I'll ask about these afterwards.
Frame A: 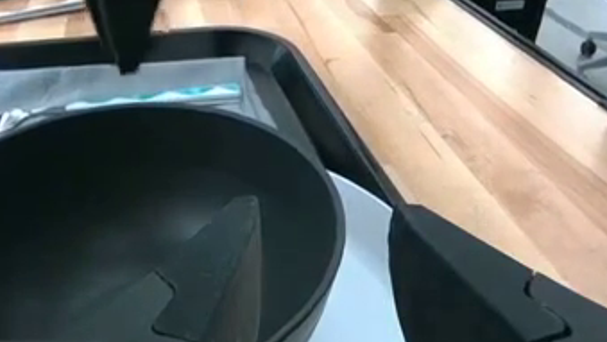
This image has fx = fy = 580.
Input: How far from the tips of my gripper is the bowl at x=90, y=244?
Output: 7.4 in.
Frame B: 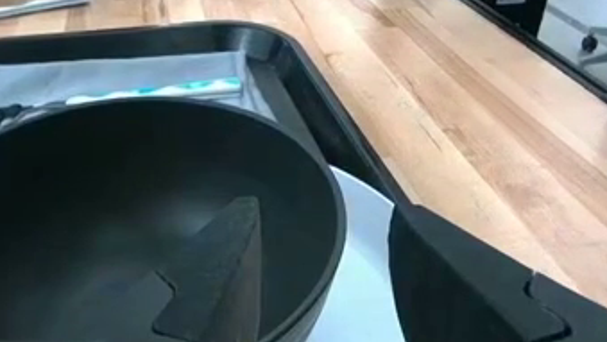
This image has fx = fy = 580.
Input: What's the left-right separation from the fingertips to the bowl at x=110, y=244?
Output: Left by 3.4 in.
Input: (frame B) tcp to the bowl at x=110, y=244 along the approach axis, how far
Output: 5.2 in.
